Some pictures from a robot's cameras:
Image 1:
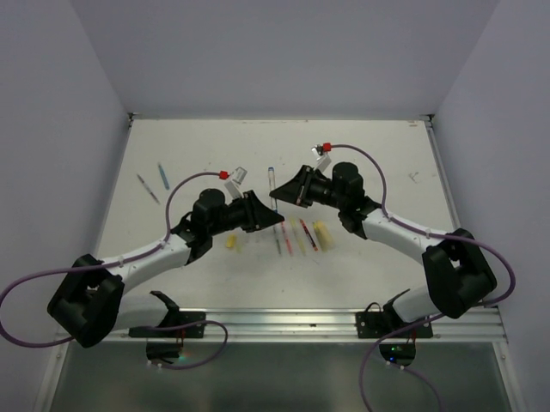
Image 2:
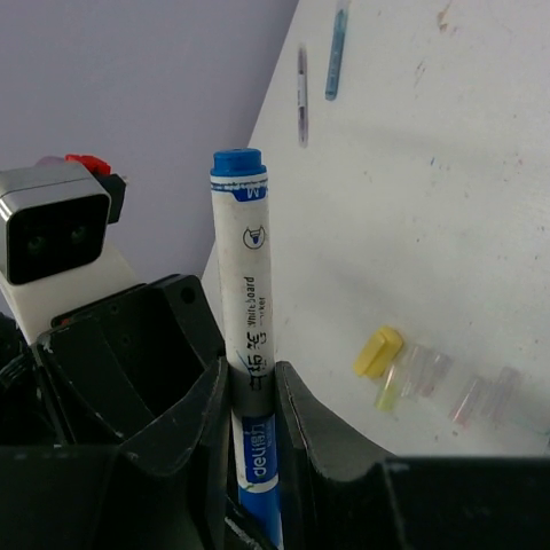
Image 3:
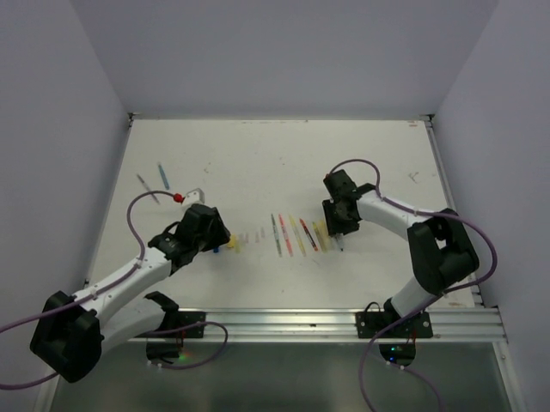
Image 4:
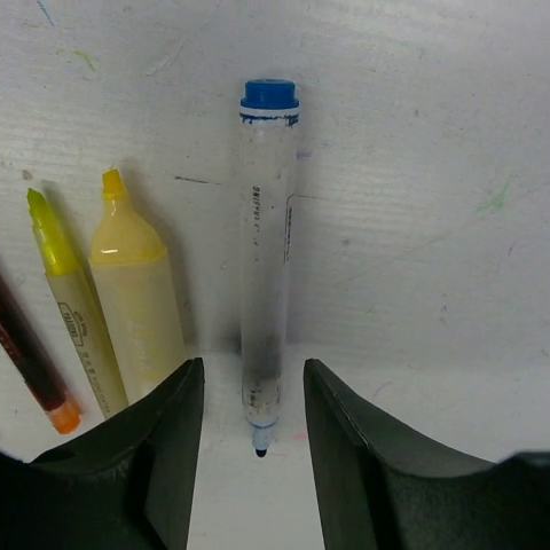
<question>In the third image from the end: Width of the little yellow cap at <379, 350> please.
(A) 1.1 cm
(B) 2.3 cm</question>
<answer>B</answer>
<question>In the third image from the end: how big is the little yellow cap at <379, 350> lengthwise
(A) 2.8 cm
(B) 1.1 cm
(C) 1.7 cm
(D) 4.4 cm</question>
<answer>D</answer>
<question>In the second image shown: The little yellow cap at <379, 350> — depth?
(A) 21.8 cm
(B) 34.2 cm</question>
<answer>B</answer>
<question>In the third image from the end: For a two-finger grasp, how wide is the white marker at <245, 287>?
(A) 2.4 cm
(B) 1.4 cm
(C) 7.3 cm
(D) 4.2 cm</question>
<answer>B</answer>
